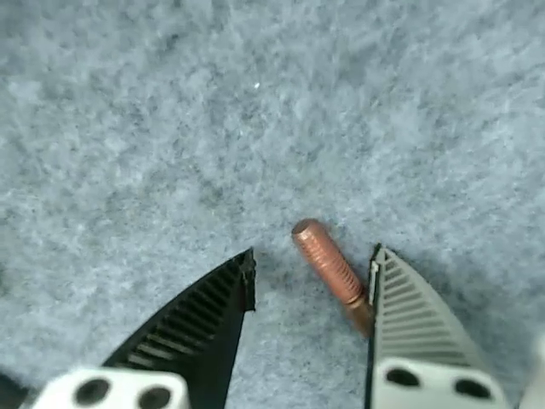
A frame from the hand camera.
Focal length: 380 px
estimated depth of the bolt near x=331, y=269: 116 mm
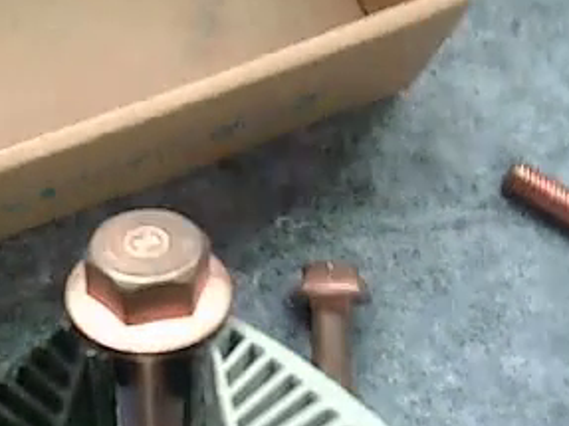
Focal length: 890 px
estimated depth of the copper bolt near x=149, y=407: 121 mm
